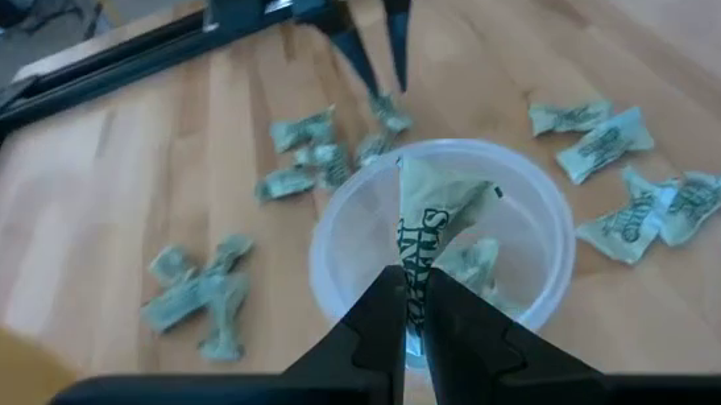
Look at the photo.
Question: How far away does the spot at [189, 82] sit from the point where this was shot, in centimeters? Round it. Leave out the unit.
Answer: 49

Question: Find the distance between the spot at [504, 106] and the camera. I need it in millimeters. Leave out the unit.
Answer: 324

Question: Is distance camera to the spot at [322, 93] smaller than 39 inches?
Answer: yes

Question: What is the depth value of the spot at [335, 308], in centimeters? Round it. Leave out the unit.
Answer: 18

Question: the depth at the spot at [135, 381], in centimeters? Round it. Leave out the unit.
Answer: 4

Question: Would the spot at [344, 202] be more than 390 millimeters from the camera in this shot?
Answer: no

